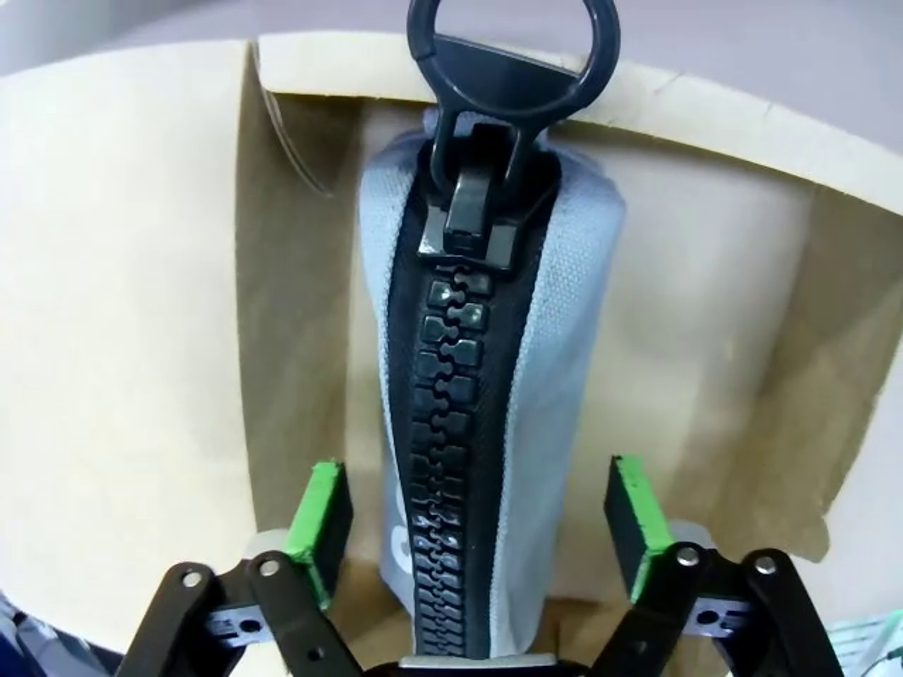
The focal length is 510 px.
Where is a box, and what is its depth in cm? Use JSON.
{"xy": [157, 284], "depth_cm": 12.6}
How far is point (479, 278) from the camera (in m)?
0.112
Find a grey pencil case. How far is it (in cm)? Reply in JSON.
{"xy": [480, 354], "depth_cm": 11.3}
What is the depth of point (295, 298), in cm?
16.3
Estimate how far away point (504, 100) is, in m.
0.096
